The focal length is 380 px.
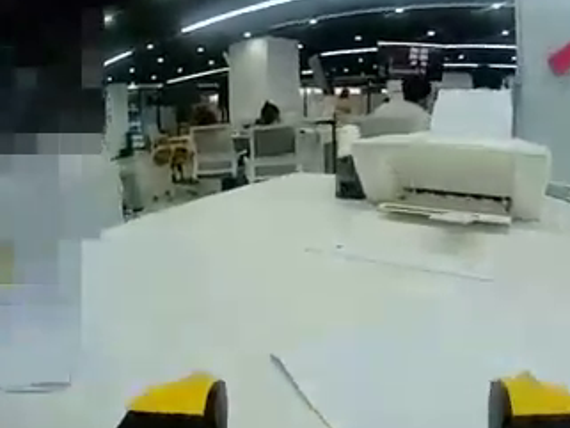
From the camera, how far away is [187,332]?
1.229 ft

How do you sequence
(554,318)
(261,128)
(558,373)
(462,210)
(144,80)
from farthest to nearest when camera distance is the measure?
(144,80)
(261,128)
(462,210)
(554,318)
(558,373)

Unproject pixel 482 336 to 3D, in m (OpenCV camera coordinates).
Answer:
(0.187, 0.121, 0.312)

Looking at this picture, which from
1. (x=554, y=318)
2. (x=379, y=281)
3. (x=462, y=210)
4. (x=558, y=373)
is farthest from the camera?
(x=462, y=210)

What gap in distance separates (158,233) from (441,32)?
5.449 m

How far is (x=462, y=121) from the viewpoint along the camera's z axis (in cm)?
89.8

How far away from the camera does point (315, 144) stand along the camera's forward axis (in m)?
3.780

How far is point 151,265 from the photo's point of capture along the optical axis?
56.5 centimetres

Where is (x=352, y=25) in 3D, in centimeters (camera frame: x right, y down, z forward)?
(93.8, -292.0, 520.3)

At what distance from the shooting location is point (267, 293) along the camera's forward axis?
45.1cm

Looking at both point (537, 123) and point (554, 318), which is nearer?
point (554, 318)

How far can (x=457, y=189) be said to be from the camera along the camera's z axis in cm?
73.1

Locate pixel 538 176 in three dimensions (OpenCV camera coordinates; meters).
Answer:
(0.478, -0.074, 0.591)

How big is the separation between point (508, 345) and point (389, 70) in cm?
308.5

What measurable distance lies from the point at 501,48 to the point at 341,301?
5516 mm

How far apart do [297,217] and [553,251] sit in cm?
49.7

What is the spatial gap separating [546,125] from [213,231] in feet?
2.912

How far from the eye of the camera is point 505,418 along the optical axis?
2.88 inches

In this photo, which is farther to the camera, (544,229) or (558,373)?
(544,229)

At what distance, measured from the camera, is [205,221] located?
792 millimetres

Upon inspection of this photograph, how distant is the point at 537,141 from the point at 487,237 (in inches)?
19.46

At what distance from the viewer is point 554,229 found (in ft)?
1.877

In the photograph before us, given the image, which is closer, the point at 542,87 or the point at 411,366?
the point at 411,366
